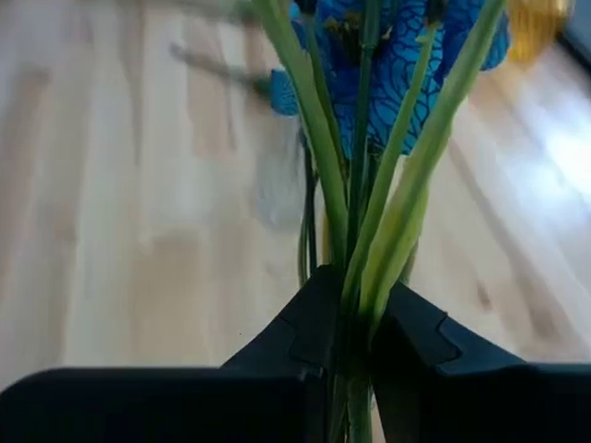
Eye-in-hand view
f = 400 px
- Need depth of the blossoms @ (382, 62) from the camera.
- 10.2 cm
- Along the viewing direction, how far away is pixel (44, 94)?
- 40.6 cm
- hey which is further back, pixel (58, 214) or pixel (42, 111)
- Pixel (42, 111)
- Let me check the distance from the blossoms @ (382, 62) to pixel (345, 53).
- 1.0 cm
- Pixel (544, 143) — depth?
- 41.5 cm
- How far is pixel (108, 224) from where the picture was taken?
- 32.6 cm
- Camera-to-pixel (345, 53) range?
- 10.5 cm
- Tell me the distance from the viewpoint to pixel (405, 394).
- 6.8 cm
